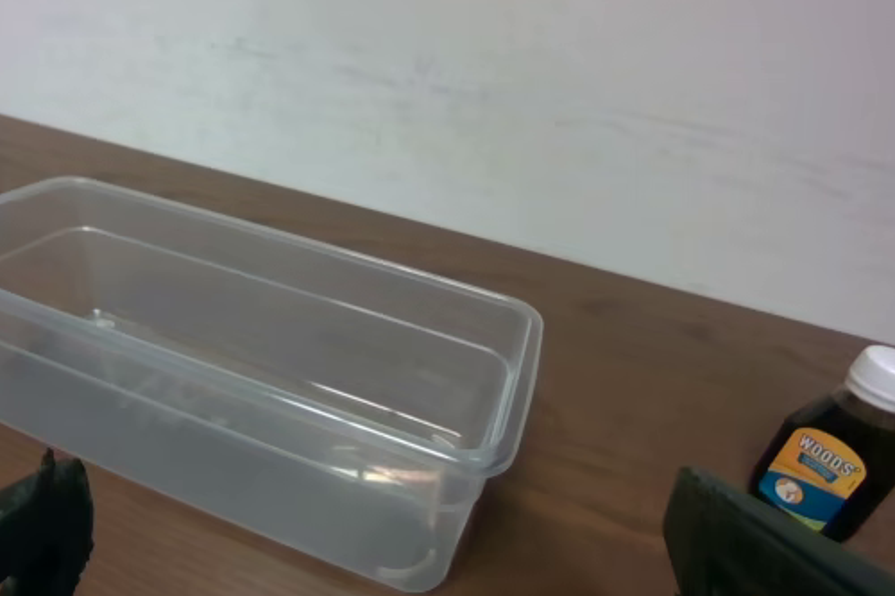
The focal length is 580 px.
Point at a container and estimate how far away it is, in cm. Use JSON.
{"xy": [129, 348], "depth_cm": 24.5}
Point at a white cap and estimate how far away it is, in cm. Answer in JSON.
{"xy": [890, 380], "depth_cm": 26.7}
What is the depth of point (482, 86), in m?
0.549
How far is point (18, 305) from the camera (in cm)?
26.1
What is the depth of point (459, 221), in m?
0.621
